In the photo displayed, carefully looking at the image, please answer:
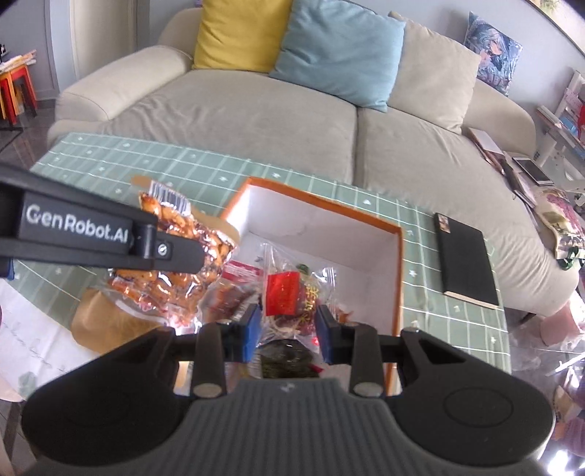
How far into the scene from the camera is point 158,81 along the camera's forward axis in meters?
0.817

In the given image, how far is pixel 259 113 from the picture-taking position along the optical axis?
68.2cm

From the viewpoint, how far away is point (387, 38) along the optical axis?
0.726 metres

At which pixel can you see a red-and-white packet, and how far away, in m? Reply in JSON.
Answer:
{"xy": [238, 273], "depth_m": 0.364}

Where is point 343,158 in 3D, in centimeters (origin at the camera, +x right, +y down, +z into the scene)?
(13.3, -21.7, 64.5)

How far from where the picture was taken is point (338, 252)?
406 mm

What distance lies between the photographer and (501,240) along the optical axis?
60.0 centimetres

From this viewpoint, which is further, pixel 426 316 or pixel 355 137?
pixel 355 137

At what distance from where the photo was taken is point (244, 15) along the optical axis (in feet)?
2.524

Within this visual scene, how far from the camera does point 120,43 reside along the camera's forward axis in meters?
1.792

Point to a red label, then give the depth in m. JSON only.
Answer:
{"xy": [283, 293], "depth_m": 0.140}

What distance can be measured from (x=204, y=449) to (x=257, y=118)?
0.734m

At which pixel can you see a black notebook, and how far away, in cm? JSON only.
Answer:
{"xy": [466, 260], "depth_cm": 46.5}

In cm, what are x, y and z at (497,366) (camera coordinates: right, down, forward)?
(36.6, 21.0, 34.4)

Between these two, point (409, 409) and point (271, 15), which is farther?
point (271, 15)

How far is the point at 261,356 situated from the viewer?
0.289 meters

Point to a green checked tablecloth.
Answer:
(146,172)

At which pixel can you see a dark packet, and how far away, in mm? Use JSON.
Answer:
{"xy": [285, 361], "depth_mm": 284}

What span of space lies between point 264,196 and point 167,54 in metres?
1.047

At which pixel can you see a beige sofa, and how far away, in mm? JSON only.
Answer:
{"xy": [256, 117], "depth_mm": 670}

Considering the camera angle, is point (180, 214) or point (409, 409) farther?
point (180, 214)

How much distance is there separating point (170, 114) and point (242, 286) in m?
0.578
